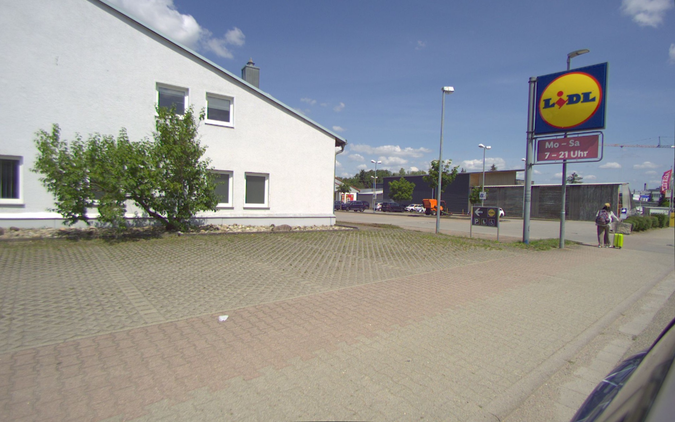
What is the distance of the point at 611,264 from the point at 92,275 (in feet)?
37.3

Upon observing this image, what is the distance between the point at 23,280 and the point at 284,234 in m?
6.91

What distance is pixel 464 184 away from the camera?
64254 millimetres

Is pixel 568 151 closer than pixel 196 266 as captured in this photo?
No

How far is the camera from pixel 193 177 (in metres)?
10.8

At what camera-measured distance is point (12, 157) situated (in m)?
9.95

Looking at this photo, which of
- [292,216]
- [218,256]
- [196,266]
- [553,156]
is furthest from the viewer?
[292,216]

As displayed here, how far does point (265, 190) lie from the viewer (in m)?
14.3

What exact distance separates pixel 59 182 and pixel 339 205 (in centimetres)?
4416

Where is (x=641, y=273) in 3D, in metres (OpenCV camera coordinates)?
(6.88, 1.43, 7.80)

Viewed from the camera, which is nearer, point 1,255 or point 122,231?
point 1,255

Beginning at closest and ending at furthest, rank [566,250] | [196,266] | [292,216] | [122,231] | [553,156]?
[196,266] → [122,231] → [566,250] → [553,156] → [292,216]

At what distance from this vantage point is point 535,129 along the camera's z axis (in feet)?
39.9

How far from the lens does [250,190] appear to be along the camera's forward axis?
1404cm

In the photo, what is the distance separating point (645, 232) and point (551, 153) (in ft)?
48.4

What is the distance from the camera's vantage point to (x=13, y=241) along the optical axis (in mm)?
8014

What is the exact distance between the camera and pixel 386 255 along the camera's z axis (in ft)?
28.1

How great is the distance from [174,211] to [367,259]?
6.04 metres

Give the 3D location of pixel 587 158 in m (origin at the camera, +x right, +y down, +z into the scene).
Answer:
(8.06, -1.48, 11.06)

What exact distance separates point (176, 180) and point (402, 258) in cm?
697

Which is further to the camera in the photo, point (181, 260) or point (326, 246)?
point (326, 246)

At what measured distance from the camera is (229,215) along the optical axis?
1330cm

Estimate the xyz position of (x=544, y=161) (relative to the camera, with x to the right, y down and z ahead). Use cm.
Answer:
(724, -150, 1192)
